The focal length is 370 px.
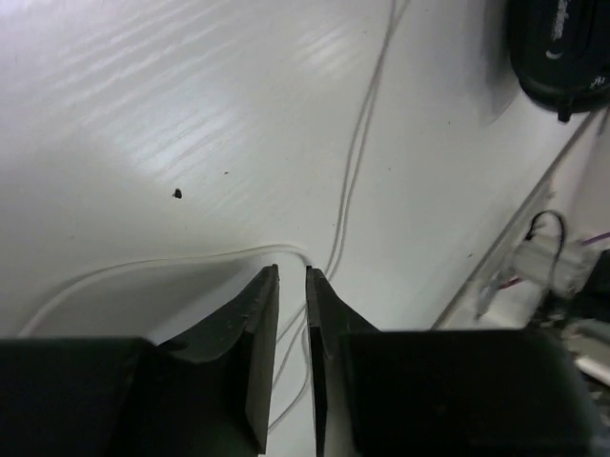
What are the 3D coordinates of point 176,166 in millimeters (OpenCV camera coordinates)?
(-41, -20, 116)

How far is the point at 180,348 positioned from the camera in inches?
2.72

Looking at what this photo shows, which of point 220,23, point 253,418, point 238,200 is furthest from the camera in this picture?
point 238,200

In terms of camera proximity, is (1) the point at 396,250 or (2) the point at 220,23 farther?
(1) the point at 396,250

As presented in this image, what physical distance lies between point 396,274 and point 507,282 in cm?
33.4

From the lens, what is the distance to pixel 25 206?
0.091m

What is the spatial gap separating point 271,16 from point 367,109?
2.66 inches

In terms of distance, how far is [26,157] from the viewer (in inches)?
3.44

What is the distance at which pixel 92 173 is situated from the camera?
99 millimetres

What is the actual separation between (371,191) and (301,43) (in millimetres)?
92

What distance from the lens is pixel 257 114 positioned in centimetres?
13.0

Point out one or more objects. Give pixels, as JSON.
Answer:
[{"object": "white cable", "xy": [355, 157]}]

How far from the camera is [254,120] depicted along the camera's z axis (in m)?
0.130

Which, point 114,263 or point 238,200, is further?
point 238,200

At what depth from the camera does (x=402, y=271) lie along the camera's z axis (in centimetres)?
27.6

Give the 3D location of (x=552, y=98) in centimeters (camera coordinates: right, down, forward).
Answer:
(16.2, -8.7, 24.5)

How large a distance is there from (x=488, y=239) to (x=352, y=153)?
306 mm

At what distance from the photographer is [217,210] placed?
0.438ft
